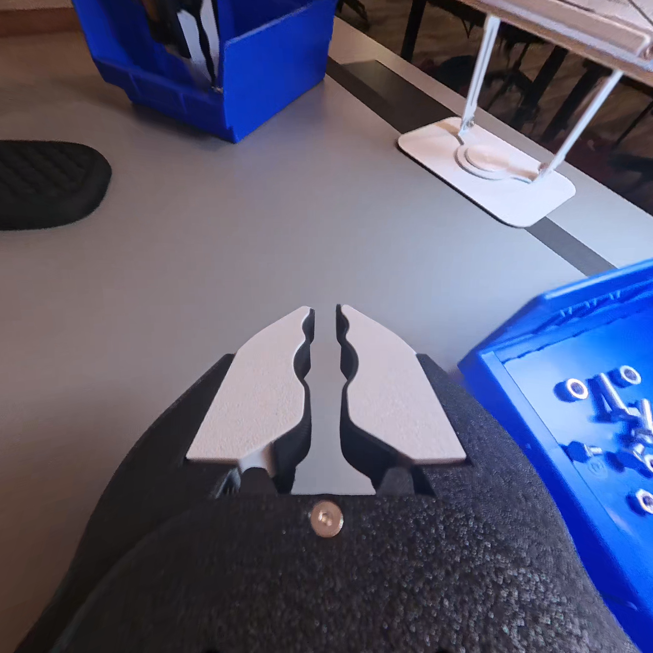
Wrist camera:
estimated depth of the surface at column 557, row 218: 14.0 inches
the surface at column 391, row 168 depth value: 14.9 inches
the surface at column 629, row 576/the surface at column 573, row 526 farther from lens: The surface at column 573, row 526
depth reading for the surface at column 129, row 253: 10.6 inches
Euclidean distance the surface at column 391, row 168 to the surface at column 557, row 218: 8.9 inches
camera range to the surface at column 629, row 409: 8.4 inches
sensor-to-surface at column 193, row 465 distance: 2.5 inches
